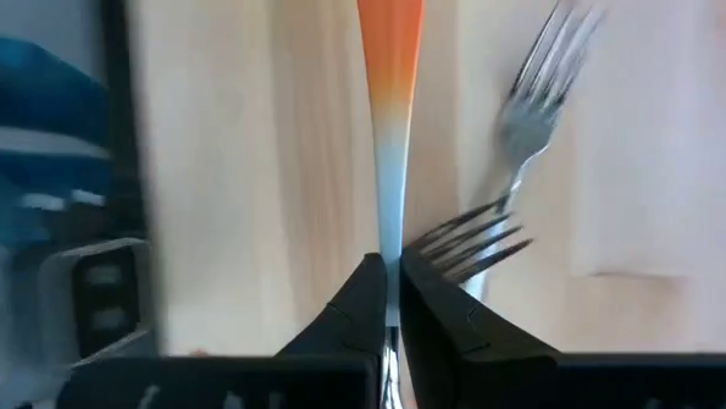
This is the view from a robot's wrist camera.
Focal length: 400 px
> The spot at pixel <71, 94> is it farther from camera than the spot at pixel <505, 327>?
Yep
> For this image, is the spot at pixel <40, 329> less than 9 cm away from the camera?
Nope
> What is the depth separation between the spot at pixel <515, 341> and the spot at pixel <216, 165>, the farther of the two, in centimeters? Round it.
11 cm
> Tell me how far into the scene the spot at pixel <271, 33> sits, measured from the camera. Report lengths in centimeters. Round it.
17 cm
